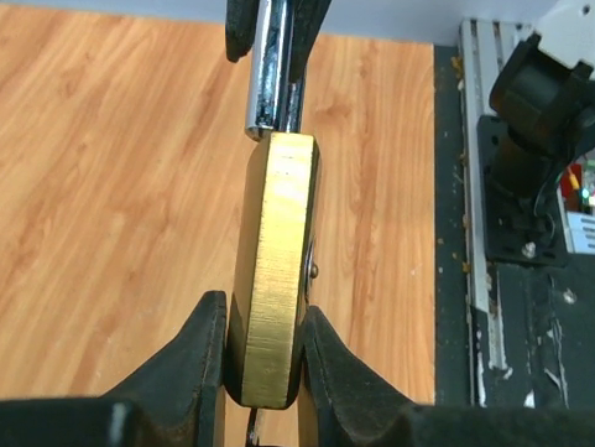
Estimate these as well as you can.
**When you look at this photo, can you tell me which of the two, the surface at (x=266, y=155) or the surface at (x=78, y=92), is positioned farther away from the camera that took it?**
the surface at (x=78, y=92)

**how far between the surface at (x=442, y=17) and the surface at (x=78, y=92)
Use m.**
0.49 m

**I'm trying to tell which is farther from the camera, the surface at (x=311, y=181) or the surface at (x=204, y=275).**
the surface at (x=204, y=275)

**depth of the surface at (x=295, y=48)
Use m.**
0.11 m

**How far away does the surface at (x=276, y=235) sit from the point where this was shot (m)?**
0.10 m

